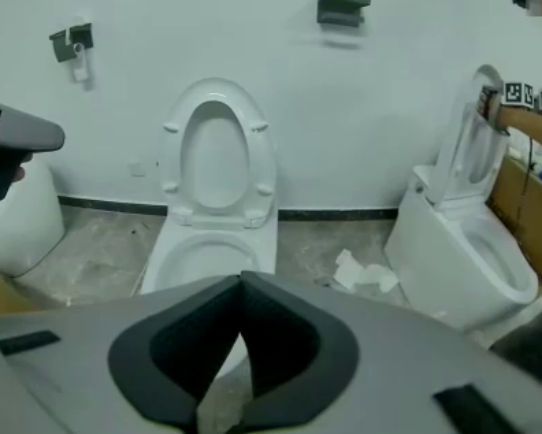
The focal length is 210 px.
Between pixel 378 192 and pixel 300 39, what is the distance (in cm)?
88.9

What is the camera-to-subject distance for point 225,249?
72.7 cm

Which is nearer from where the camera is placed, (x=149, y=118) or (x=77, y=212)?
(x=149, y=118)

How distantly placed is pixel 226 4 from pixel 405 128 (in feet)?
3.10

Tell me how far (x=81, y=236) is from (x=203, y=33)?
1.31 meters

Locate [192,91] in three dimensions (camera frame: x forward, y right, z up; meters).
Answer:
(0.449, -0.205, 0.326)

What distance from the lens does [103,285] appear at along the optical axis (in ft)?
2.69

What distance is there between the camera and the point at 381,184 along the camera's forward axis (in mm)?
1083

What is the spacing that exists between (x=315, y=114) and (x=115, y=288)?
1.21m

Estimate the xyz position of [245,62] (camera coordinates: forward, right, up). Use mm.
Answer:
(629, -83, 574)

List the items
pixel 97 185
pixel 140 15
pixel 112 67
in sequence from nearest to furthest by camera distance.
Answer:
pixel 140 15
pixel 112 67
pixel 97 185

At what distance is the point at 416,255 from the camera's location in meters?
0.83

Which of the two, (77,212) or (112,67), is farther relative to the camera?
(77,212)

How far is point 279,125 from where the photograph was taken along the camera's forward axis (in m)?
0.82

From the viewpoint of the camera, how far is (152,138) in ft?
2.73

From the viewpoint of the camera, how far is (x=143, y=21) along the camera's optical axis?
18.10 inches

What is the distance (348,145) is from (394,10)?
611mm

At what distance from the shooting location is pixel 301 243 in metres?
1.13

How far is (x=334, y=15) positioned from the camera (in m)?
0.47

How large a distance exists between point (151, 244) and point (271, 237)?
755 millimetres

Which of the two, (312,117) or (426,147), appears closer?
(312,117)

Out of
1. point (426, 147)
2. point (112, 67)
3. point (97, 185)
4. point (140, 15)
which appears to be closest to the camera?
point (140, 15)

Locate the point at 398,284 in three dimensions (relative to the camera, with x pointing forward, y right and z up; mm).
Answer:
(958, 618, -343)
